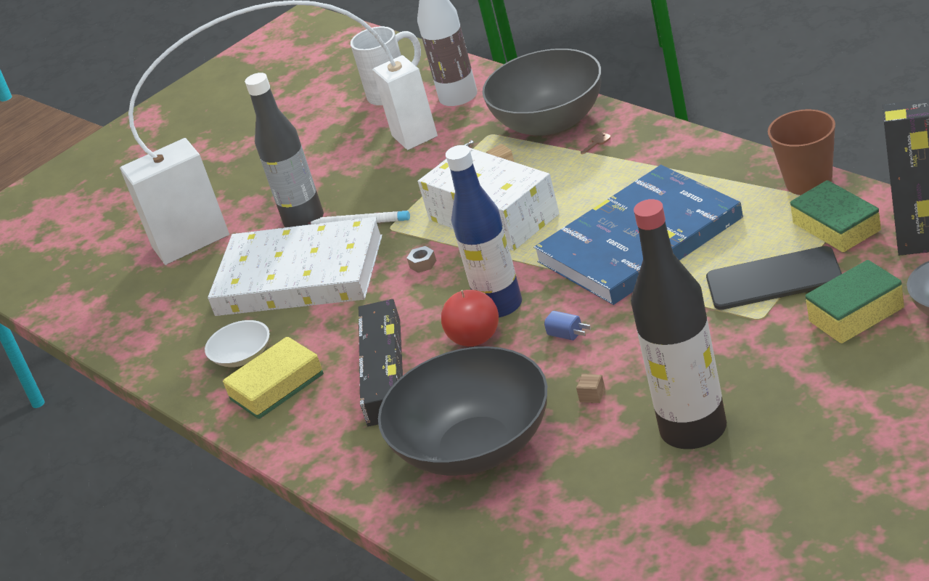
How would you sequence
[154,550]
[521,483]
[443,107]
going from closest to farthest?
[521,483], [443,107], [154,550]

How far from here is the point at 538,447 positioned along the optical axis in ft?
6.700

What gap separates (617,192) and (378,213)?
333 mm

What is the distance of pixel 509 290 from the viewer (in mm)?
2239

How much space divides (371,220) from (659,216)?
2.279 feet

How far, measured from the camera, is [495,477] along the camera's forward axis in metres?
2.019

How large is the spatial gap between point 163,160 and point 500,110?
18.67 inches

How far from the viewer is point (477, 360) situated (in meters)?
2.119

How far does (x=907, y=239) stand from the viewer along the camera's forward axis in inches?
84.81

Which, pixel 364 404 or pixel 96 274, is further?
pixel 96 274

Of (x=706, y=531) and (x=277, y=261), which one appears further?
(x=277, y=261)

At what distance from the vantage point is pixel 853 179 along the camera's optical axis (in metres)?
2.318

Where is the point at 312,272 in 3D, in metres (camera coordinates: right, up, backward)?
(-0.201, 0.024, -2.375)

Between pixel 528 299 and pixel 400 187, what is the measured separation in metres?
0.368

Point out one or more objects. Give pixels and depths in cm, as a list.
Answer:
- phone (772, 277): 217.6 cm
- cup (803, 148): 225.3 cm

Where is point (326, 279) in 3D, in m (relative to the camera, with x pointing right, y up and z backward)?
(-0.181, 0.014, -2.354)

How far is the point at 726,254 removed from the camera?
224.9 cm

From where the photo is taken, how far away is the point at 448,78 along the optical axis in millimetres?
2676
